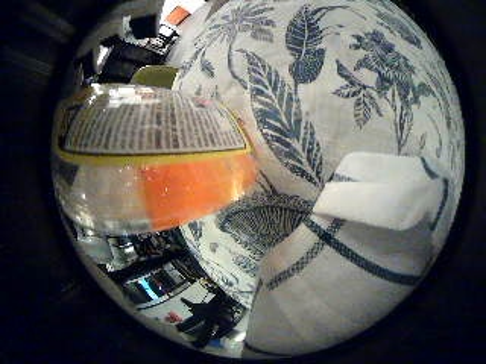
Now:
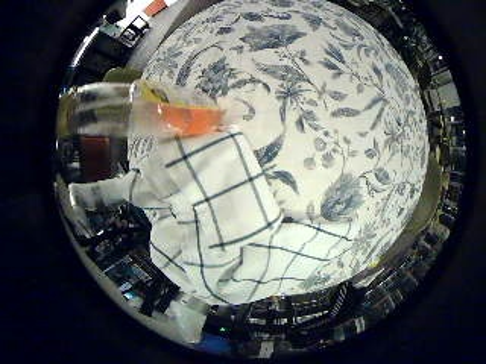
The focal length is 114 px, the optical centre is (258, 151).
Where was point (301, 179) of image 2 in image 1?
out of view
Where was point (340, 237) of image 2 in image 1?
out of view
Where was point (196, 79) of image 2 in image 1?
[350, 50]
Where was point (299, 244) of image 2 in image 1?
out of view
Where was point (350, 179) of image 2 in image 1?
out of view
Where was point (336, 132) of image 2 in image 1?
out of view
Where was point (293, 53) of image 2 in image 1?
out of view
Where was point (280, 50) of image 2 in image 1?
out of view
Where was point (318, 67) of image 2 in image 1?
out of view
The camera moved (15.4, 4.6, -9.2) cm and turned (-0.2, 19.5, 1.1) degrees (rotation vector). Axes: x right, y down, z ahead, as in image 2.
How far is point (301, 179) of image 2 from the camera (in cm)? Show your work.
Same point in image 1: out of view, so can't triangulate
Estimated depth ≈ 15.1 cm
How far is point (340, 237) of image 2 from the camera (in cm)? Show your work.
Same point in image 1: out of view, so can't triangulate
Estimated depth ≈ 12.5 cm
